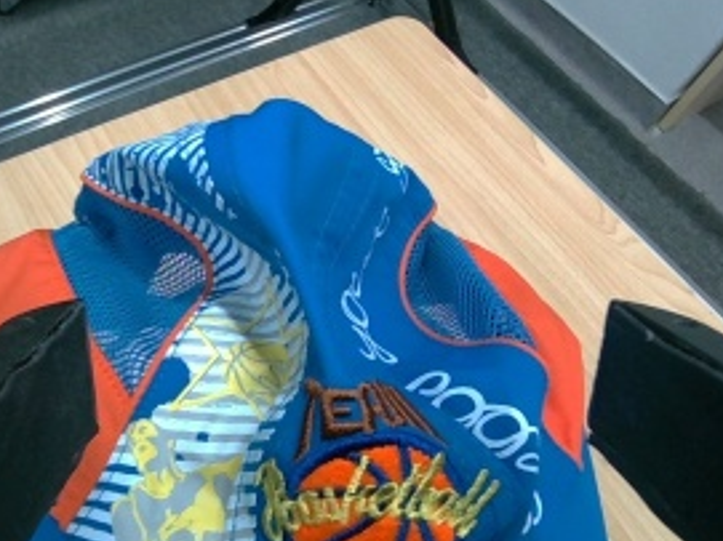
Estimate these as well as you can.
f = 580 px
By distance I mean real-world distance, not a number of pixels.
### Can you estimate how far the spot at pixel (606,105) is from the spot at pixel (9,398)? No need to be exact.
~64 inches

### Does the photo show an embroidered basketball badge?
yes

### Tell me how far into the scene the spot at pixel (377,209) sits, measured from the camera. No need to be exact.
~6 inches

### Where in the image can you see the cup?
can't see any cup

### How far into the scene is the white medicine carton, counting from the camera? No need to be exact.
not found

